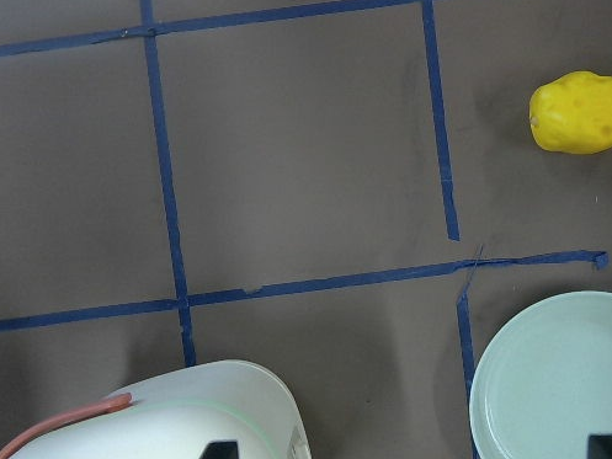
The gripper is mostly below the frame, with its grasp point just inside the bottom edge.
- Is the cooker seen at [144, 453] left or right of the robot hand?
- Left, that's it.
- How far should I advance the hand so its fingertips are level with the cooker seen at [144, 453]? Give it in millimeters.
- Still 159 millimetres.
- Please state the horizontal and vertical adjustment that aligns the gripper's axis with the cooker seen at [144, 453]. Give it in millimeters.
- It's 140 millimetres to the left and 81 millimetres down in the gripper's frame.
